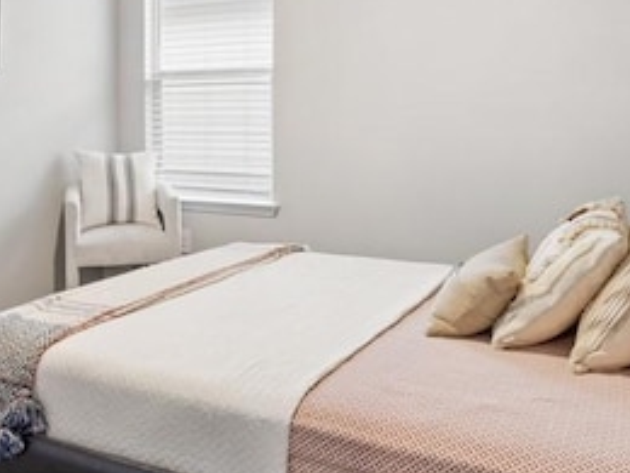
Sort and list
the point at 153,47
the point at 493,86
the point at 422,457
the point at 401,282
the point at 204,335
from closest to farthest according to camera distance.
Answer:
the point at 422,457
the point at 204,335
the point at 401,282
the point at 493,86
the point at 153,47

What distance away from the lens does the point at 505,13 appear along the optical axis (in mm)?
3596

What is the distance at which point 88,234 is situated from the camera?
3942 mm

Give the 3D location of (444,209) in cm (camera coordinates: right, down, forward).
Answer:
(65, -15, 386)

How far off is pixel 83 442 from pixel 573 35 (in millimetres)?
2871

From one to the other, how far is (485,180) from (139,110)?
7.38 ft

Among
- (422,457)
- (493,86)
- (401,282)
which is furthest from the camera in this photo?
(493,86)

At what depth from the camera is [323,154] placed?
13.5ft

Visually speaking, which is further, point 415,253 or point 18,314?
point 415,253

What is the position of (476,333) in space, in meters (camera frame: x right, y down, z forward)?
(0.40, 0.24, 1.99)

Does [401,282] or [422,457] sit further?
[401,282]

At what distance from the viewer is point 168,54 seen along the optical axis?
454 cm

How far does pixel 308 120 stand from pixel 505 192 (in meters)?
1.13

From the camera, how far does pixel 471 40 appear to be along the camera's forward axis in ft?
12.1

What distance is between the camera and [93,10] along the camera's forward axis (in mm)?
4368

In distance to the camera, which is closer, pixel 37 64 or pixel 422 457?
pixel 422 457

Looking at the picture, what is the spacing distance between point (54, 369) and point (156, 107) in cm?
314

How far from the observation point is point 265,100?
14.0 feet

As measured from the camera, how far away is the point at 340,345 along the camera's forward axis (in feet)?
6.12

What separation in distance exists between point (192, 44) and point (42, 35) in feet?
3.04

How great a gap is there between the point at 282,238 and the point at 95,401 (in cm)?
266

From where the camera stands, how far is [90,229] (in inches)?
158

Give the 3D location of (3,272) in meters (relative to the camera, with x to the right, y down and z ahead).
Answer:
(-1.73, 0.20, 3.96)
